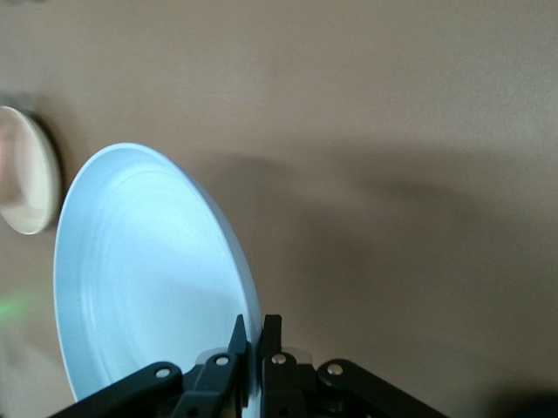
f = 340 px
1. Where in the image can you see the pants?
not visible
2. Check whether the camera can see a tilted blue plate.
yes
3. What depth would a depth sensor at the camera report for point x=190, y=25?
33.9 cm
